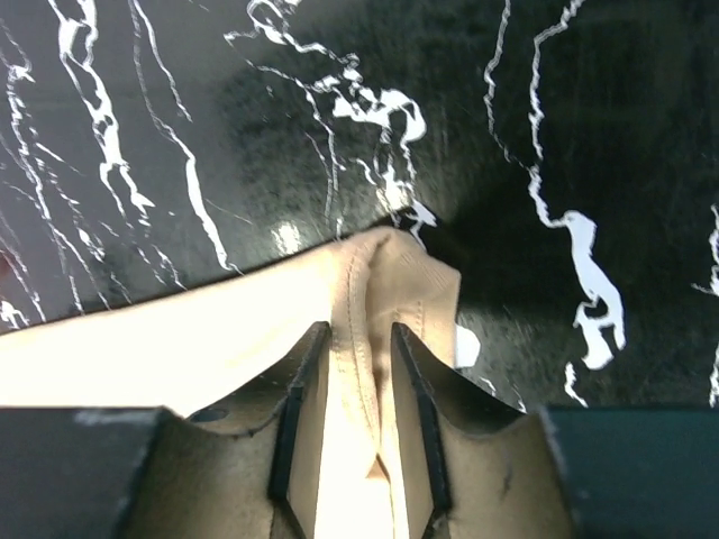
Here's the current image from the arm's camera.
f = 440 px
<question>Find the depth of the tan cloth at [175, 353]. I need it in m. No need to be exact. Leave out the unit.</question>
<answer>0.23</answer>
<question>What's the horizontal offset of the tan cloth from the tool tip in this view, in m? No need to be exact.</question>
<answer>0.10 to the left</answer>
